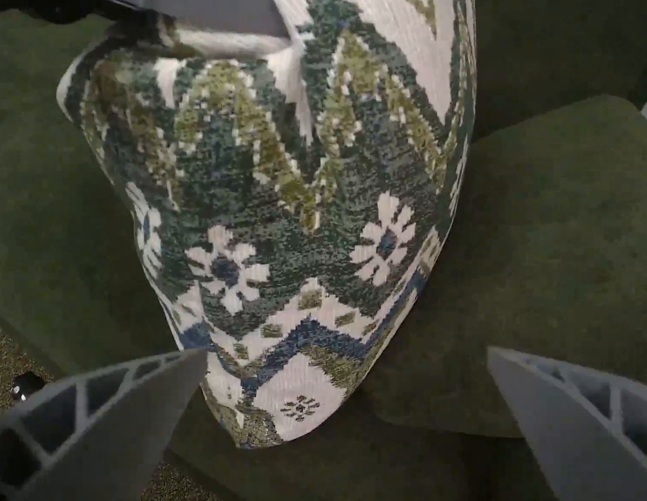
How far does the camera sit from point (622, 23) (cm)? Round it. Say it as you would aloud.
fifty-three centimetres
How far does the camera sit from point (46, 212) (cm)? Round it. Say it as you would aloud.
forty-nine centimetres
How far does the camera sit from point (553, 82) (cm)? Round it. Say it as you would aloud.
fifty-eight centimetres
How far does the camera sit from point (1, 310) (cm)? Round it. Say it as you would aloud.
forty-nine centimetres
